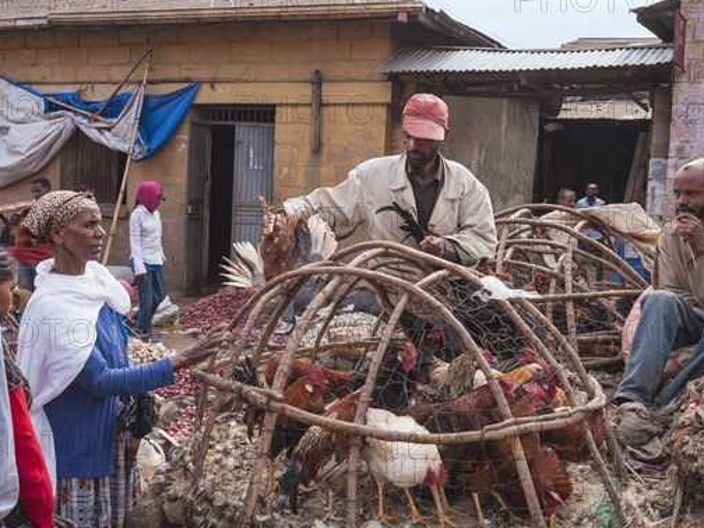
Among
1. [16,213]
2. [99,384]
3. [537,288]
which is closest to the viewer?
[99,384]

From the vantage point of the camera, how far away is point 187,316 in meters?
10.5

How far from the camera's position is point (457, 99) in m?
11.6

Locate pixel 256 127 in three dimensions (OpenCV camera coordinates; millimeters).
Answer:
(-1370, -1951, 11977)

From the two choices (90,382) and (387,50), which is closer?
(90,382)

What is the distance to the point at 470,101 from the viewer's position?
11.9 metres

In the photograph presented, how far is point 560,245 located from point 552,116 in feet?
28.8

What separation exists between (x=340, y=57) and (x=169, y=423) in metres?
6.62

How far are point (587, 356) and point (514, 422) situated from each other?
2.85 m

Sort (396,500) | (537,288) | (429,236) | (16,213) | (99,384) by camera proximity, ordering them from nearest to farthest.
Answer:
(99,384) → (396,500) → (429,236) → (537,288) → (16,213)

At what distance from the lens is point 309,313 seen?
11.2ft

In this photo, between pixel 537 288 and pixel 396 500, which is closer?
pixel 396 500

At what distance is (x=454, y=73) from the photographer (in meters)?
9.87

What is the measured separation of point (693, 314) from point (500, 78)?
557 centimetres

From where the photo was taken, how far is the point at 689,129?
9342 millimetres

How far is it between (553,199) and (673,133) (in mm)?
5629

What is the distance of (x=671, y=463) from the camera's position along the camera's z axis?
4.03 m

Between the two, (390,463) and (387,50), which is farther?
(387,50)

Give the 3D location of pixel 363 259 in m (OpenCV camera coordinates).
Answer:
(0.05, -0.02, 3.81)

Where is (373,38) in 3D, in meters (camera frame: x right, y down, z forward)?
(0.28, -2.89, 10.67)

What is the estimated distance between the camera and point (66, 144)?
505 inches

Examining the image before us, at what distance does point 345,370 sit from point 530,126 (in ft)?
32.4

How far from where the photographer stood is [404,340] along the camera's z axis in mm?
4384
